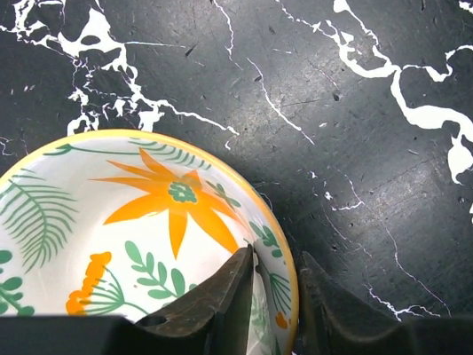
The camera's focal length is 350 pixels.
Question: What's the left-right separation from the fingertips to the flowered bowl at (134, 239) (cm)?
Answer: Around 7.2 cm to the left.

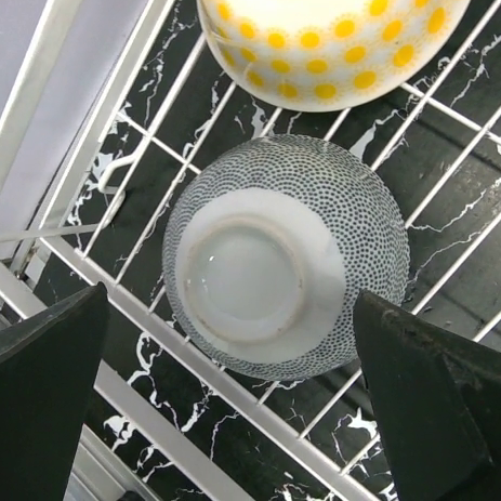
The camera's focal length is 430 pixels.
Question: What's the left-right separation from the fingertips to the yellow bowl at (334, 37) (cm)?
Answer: Around 3.7 cm to the right.

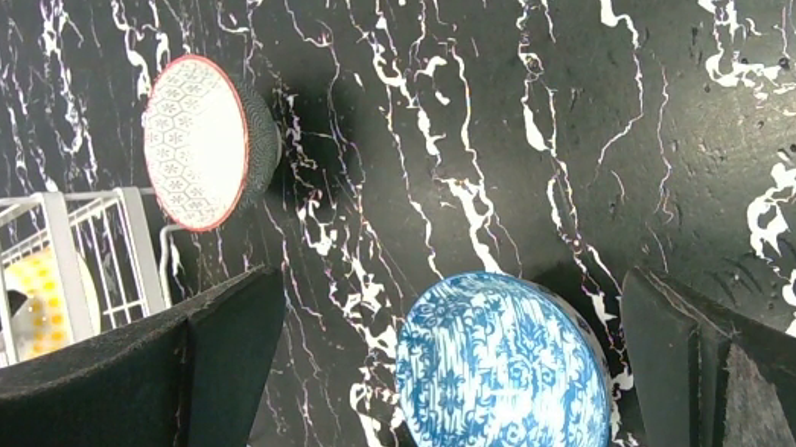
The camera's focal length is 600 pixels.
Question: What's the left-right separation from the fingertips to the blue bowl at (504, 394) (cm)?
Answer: Around 2.0 cm to the right.

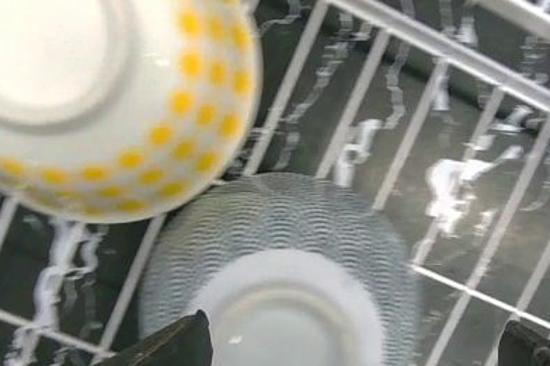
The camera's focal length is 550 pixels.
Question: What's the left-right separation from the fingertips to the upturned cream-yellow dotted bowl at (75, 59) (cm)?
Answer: Around 8.1 cm to the left.

